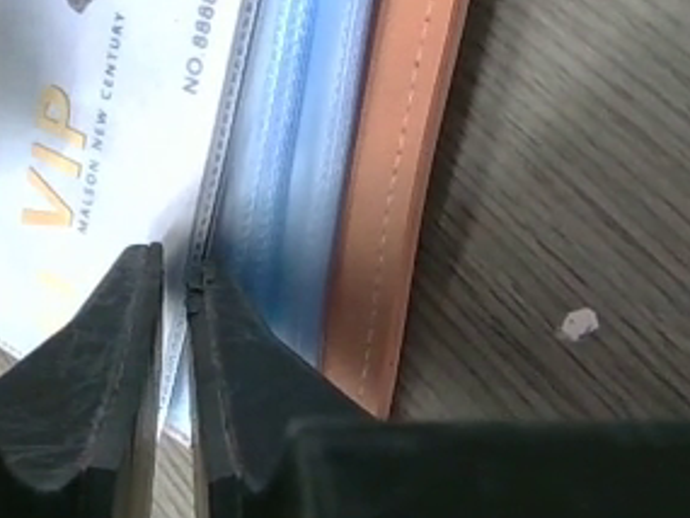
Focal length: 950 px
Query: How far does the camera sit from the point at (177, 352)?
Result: approx. 15.3cm
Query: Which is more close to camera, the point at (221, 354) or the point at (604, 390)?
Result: the point at (221, 354)
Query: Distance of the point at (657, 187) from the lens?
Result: approx. 12.1cm
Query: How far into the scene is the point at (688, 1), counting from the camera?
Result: approx. 11.4cm
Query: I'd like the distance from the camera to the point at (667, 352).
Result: approx. 12.4cm
